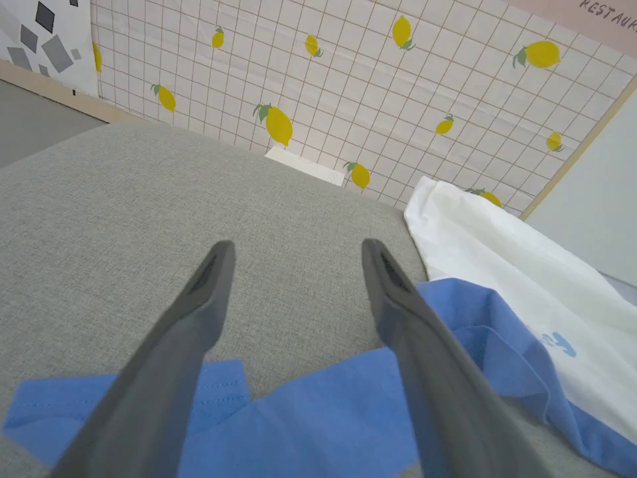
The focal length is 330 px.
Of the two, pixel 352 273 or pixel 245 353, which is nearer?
pixel 245 353

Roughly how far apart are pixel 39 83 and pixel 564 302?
142.2 cm

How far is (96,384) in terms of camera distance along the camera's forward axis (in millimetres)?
152

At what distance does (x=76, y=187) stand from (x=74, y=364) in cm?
17.4

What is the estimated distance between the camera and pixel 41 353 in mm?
157

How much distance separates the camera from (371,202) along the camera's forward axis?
0.399 m

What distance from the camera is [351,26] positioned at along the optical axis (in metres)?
0.710

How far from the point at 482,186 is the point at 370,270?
2.822 ft

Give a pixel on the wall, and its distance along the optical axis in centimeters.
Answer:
(326, 79), 78.5 centimeters

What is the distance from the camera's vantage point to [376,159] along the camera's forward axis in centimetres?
87.8

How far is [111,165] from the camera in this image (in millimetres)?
301

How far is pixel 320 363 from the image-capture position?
20.4cm

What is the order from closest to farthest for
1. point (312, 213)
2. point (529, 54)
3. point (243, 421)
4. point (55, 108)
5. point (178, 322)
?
1. point (178, 322)
2. point (243, 421)
3. point (312, 213)
4. point (529, 54)
5. point (55, 108)

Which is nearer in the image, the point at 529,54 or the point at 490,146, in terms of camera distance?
the point at 529,54

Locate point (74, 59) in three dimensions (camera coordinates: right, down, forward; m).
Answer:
(-0.729, -0.540, 0.869)

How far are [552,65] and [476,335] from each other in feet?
2.419

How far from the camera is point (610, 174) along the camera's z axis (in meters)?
0.952

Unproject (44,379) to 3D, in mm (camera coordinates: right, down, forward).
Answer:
(-138, 71, 149)
